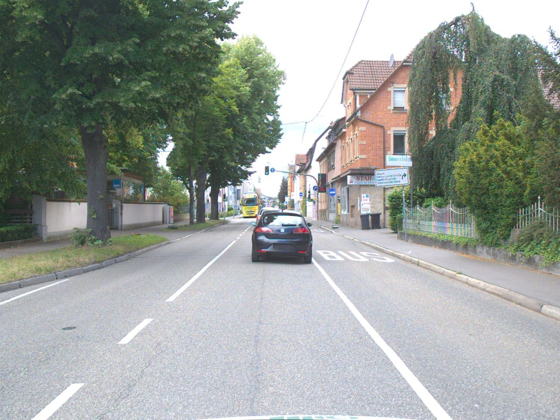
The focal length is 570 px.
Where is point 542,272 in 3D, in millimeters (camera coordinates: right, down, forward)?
(5722, 1301, 12276)

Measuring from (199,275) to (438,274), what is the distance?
18.8 ft

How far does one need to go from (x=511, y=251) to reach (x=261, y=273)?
673cm

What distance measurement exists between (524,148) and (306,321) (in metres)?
11.5

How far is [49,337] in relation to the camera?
7033 mm

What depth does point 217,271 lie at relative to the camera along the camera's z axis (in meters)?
13.8

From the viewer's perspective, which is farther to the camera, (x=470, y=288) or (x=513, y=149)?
(x=513, y=149)

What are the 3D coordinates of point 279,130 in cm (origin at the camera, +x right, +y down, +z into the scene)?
(-8, -818, 6113)

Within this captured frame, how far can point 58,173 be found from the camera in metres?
24.2

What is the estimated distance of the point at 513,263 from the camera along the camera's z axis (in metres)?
14.2

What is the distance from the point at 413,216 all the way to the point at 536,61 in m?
15.1

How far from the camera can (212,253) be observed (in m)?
19.1

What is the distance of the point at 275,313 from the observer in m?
8.27

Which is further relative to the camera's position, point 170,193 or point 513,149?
point 170,193

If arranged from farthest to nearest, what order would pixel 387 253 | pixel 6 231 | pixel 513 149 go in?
pixel 6 231
pixel 387 253
pixel 513 149

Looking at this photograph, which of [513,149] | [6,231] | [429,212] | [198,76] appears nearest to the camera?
[513,149]

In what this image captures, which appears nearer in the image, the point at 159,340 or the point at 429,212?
the point at 159,340

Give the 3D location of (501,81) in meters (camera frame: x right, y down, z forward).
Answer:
(9.58, -5.32, 24.36)

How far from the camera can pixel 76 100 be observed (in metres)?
16.0

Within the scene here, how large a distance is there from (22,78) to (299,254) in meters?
12.7

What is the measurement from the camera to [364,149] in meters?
39.6

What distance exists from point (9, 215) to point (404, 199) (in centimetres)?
2040

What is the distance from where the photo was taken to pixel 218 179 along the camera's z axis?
2237 inches
